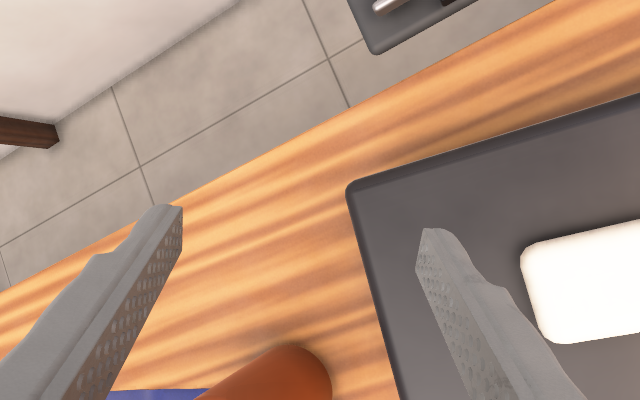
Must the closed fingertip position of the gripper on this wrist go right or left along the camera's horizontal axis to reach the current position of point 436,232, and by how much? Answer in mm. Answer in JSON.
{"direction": "right", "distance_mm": 45}

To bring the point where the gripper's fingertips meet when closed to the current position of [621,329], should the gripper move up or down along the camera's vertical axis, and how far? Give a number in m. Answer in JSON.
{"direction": "down", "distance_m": 0.039}

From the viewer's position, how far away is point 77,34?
110.6 cm

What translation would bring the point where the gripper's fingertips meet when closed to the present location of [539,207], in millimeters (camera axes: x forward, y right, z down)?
(54, 106, -10)

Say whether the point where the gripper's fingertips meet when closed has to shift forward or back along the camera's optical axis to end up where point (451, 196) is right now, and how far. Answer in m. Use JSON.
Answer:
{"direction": "forward", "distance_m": 0.068}

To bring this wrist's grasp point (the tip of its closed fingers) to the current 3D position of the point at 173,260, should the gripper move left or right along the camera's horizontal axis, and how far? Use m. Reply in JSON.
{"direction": "left", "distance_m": 0.041}

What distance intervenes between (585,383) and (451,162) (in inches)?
4.52

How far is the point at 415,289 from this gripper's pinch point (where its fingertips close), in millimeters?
96

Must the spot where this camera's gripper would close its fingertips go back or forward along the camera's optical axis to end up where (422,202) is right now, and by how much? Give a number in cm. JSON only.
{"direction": "forward", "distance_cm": 7.3}

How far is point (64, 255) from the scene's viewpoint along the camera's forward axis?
4.712 ft

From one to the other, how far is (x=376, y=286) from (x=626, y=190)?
120 mm

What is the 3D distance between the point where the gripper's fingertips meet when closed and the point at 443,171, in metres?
0.099

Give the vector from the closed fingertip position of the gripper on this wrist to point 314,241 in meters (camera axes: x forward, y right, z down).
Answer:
(0.200, 0.002, 0.018)

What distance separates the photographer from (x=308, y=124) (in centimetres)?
116.4

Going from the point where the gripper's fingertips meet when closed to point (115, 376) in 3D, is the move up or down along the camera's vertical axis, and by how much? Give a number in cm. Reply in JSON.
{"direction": "down", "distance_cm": 2.6}

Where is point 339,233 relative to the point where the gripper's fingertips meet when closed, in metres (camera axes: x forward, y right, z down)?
(0.193, 0.020, 0.011)

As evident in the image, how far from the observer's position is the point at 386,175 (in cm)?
24.8

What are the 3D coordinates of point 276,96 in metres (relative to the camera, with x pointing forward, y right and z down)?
(1.193, -0.107, -0.254)

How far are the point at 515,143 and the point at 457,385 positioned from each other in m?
0.118

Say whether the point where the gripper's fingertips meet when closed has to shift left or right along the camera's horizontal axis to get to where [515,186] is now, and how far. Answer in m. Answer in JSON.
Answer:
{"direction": "right", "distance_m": 0.096}
